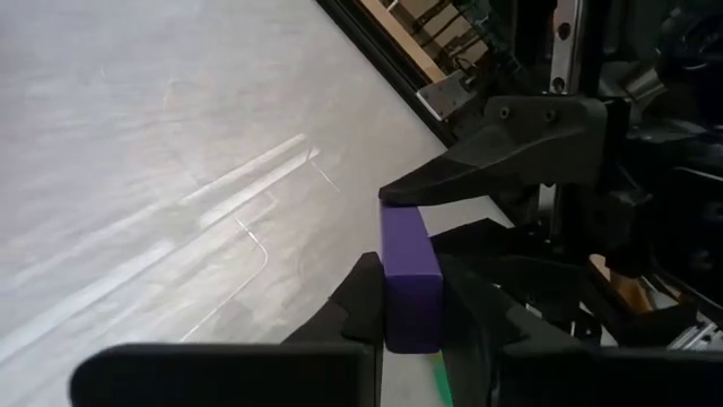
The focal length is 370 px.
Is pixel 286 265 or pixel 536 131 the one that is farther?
pixel 286 265

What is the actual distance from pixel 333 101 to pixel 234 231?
8.15 inches

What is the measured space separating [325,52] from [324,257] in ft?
0.906

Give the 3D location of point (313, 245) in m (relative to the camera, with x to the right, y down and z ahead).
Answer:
(-0.041, 0.031, 0.294)

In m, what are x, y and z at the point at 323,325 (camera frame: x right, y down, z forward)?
(-0.007, 0.021, 0.064)

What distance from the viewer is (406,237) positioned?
10.7cm

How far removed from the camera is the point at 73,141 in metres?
0.230

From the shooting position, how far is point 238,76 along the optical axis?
34.3cm

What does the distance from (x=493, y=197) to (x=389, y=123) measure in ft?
0.565

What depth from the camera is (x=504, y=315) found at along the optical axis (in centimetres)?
6.6

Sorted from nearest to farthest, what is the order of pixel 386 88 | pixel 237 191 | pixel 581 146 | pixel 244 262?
pixel 581 146, pixel 244 262, pixel 237 191, pixel 386 88

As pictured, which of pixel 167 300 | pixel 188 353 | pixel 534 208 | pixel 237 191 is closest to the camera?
pixel 188 353

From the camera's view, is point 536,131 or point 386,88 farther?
point 386,88

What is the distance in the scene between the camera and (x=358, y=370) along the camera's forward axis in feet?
0.141

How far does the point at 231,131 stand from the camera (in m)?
0.305

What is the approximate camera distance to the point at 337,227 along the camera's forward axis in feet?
1.045

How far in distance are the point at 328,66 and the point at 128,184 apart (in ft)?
0.899

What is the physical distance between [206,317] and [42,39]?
0.745ft

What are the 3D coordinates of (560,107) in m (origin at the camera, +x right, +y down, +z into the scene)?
(0.076, -0.038, 0.140)

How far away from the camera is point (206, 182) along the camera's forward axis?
0.268 meters

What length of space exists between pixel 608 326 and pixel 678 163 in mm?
469

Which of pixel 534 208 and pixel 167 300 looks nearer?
pixel 534 208

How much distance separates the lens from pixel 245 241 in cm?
26.3
